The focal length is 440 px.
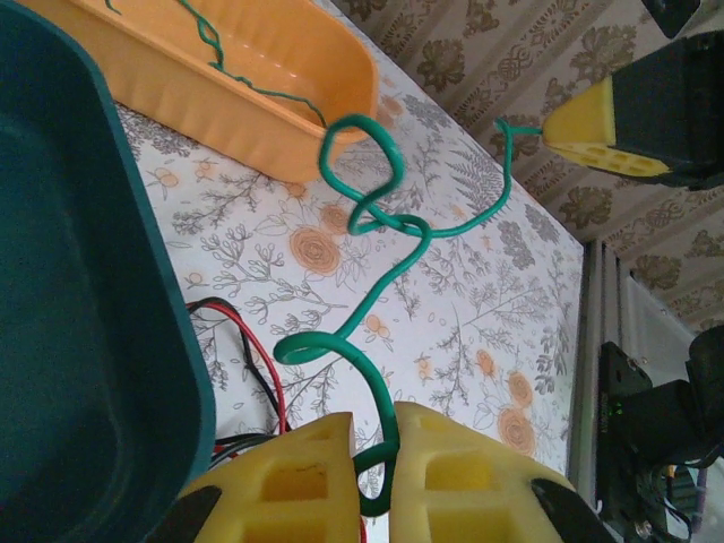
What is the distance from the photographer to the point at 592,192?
1.961ft

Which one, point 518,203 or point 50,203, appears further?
point 518,203

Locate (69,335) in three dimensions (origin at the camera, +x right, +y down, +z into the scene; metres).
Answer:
(-0.132, 0.028, 0.194)

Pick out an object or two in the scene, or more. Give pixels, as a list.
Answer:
- green cable (310, 338)

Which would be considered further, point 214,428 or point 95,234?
point 95,234

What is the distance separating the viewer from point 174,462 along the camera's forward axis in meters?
0.157

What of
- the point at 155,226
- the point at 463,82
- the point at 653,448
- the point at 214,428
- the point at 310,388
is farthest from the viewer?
the point at 463,82

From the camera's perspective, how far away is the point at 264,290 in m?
0.269

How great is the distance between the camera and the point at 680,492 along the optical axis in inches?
15.82

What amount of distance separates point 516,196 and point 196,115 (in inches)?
15.89

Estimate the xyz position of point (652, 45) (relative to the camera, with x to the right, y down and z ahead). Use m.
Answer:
(0.319, -0.252, 0.485)

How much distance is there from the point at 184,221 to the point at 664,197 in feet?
1.908

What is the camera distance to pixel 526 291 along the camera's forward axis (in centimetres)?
44.4

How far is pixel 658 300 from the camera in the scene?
63.3 centimetres

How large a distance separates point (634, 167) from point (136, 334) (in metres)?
0.254

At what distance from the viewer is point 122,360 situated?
0.192m

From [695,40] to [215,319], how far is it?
0.275m

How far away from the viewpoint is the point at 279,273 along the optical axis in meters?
0.283
